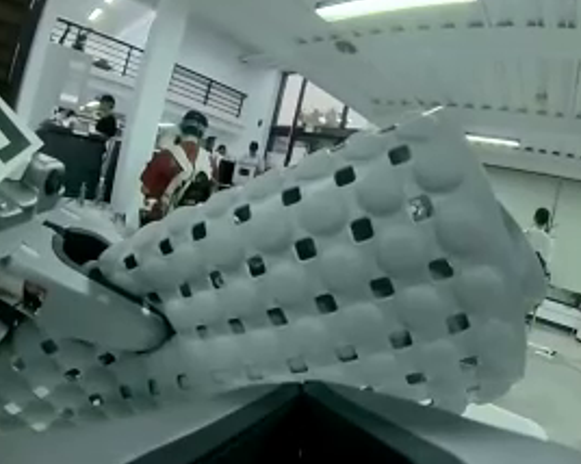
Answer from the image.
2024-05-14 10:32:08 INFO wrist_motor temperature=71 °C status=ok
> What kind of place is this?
A large indoor workspace or lab
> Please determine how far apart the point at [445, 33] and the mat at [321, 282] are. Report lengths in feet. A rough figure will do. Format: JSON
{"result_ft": 10}
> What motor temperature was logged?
71 °C
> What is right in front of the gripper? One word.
Mat
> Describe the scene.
A large pale, bumpy sheet with rows of square holes fills most of the view, with dark gripper parts at the bottom edge. Behind it is a bright, high-ceilinged room where several people are standing, including one in a red top. A railing runs along an upper level, and there are strip lights on the ceiling.
